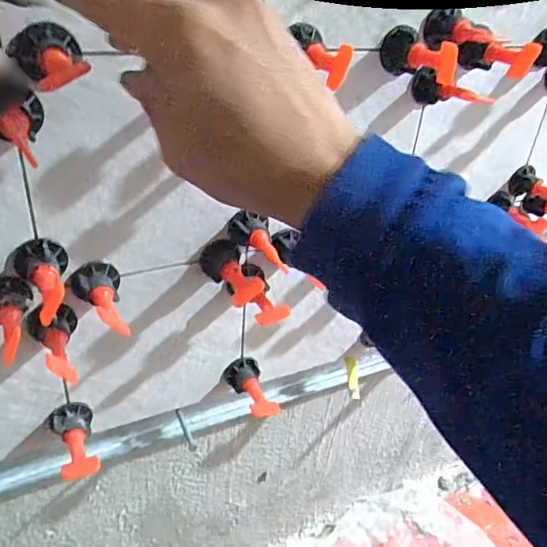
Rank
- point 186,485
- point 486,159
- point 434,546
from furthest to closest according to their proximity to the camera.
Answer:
1. point 434,546
2. point 186,485
3. point 486,159

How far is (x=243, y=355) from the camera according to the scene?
472 millimetres

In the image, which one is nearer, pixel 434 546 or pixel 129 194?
pixel 129 194

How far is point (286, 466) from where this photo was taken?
2.127 feet

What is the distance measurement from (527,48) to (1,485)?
54.7cm

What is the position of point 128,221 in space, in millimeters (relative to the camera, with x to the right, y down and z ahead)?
(-99, -35, 355)

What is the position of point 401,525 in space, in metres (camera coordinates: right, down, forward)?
(0.189, 0.372, 0.769)

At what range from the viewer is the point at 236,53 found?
0.187m

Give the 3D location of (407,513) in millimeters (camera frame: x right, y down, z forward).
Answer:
(202, 363, 788)

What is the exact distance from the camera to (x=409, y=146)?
1.442 feet

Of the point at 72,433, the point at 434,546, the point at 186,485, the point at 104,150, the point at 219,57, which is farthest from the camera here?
the point at 434,546

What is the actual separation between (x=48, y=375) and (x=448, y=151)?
381 mm

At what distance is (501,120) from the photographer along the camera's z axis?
0.470m

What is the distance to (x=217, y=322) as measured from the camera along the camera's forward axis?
44.1cm

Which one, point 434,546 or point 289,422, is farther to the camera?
point 434,546

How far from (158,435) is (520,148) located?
1.455 feet

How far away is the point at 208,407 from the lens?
0.513 m

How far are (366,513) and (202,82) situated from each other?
29.58 inches

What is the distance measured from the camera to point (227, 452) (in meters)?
0.578

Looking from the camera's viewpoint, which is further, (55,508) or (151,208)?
(55,508)

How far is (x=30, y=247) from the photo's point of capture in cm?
33.1

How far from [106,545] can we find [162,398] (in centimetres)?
23.1

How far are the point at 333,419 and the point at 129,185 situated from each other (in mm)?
415
